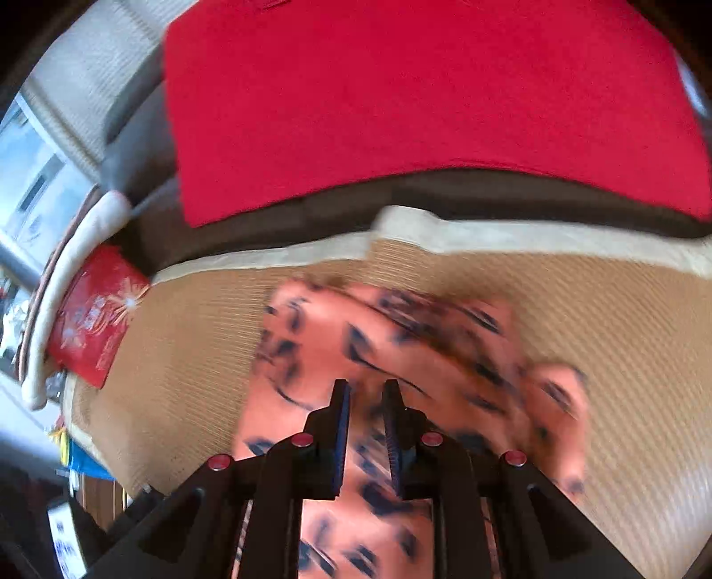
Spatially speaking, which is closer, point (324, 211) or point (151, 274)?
point (324, 211)

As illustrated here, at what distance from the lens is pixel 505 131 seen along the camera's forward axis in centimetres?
17.3

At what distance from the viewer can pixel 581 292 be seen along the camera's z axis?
16.6cm

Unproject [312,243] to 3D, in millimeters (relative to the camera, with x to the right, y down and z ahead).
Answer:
(-58, -84, 320)

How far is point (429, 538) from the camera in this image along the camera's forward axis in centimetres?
9.4

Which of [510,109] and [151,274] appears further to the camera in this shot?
[151,274]

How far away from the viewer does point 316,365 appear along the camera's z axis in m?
0.16

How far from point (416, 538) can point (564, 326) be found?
6.65 inches

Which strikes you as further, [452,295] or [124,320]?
[124,320]

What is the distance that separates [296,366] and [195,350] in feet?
0.68

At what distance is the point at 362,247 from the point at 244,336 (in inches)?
6.04

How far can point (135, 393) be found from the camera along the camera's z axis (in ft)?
1.03

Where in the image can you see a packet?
[94,312]

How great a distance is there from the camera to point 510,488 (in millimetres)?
54

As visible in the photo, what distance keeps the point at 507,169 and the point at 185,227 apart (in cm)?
46.9

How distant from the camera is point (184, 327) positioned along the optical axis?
32.4 centimetres

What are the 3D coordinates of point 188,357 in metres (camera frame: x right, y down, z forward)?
(-0.214, 0.054, 0.292)

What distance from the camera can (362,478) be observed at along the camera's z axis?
11.9cm
